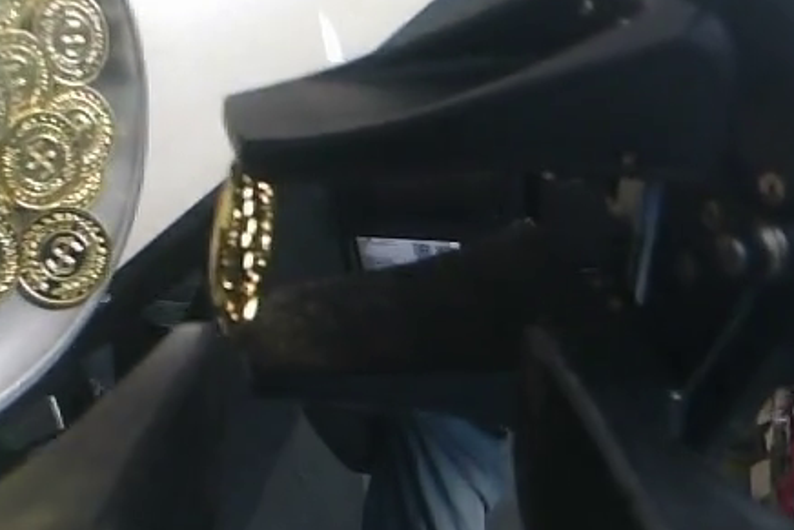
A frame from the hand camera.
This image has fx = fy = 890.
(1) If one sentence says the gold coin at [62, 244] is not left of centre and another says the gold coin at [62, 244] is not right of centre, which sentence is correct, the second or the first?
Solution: the second
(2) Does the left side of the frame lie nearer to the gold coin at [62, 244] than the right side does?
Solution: yes
